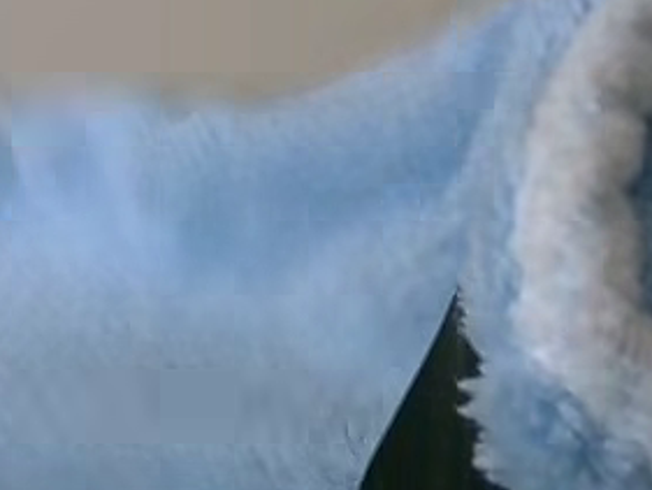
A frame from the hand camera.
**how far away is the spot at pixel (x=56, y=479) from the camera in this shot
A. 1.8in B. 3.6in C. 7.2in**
C

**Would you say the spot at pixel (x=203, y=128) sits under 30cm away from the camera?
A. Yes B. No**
A

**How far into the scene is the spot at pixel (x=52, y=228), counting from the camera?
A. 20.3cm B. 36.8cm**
A

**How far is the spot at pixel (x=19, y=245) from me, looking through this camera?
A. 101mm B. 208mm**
B

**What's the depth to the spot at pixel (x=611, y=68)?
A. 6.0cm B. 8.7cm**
A

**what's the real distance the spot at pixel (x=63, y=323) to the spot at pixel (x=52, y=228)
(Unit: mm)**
22mm

